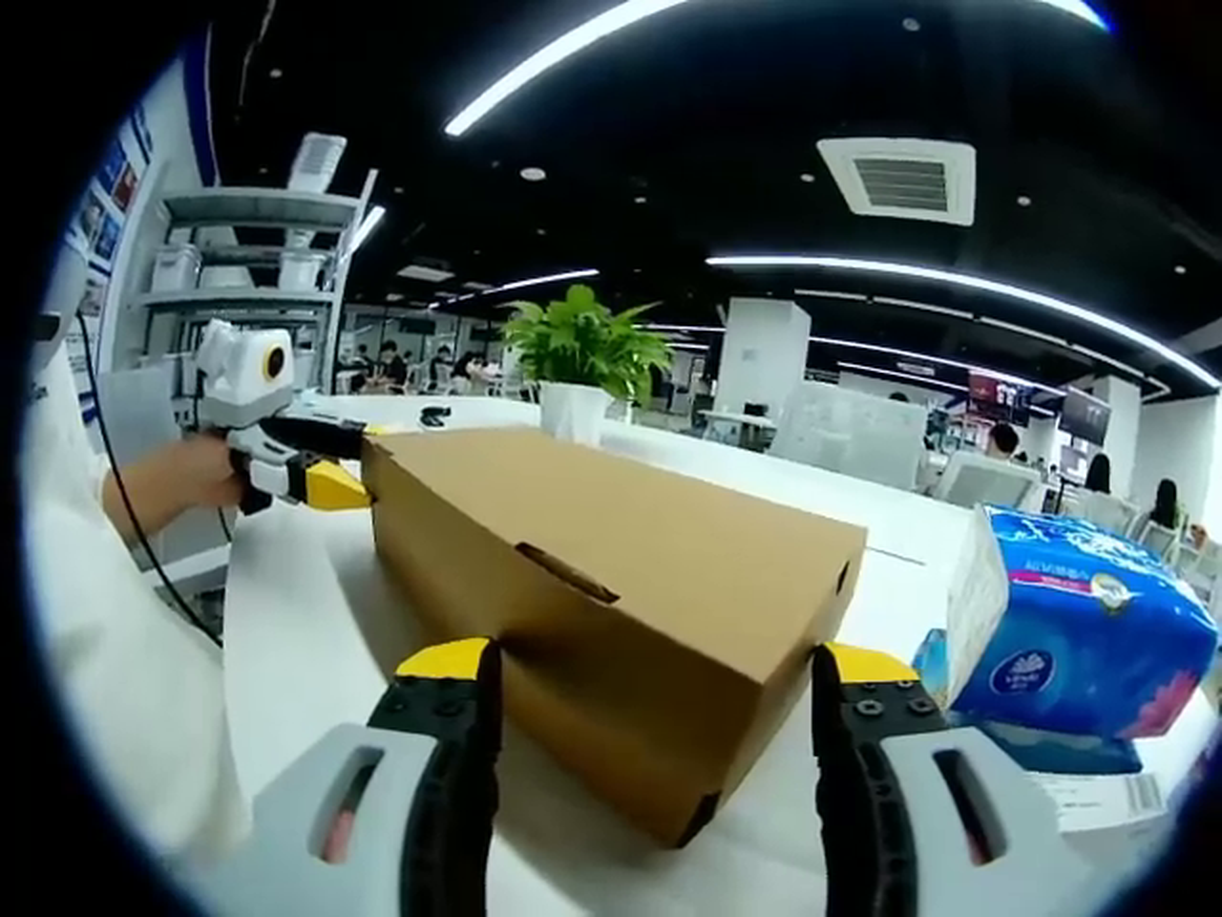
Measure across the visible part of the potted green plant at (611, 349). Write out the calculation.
Actual size ≈ 25.5 cm
Edge pixels: (539, 381), (651, 332)
Size in pixels = √((651 − 539)² + (381 − 332)²) = 122 px
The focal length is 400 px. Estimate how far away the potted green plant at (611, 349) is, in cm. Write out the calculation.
Distance = focal length × actual size / size in pixels = 400 × 25.5 / 122 = 83.6 cm
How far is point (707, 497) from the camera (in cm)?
18.6
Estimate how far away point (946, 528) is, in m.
0.584
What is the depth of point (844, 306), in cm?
472.2
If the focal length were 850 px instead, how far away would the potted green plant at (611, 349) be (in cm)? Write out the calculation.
Distance = focal length × actual size / size in pixels = 850 × 25.5 / 122 = 177.7 cm
